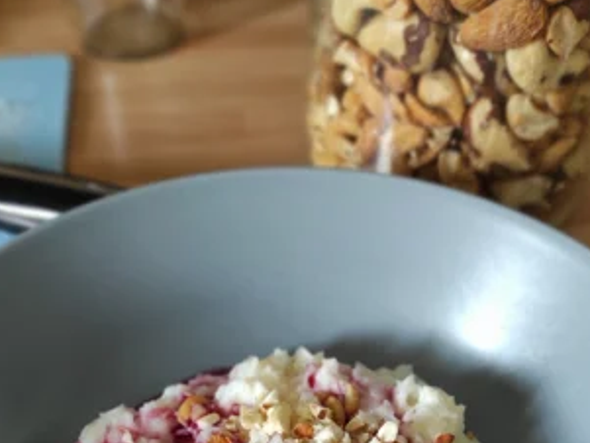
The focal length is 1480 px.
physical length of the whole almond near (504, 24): 0.9in.
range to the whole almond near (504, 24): 14.2in.
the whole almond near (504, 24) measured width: 0.5in.
